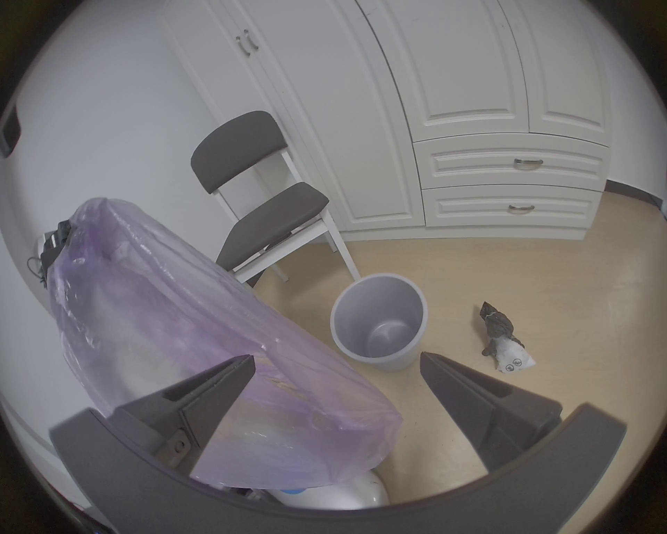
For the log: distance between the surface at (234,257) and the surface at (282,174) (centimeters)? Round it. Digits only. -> 55
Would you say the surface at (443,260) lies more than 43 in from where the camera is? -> No
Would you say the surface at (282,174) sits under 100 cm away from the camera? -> Yes
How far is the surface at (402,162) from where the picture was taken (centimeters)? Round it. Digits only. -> 57
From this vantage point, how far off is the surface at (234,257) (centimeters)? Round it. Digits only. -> 45
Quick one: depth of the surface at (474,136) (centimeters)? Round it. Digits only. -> 39
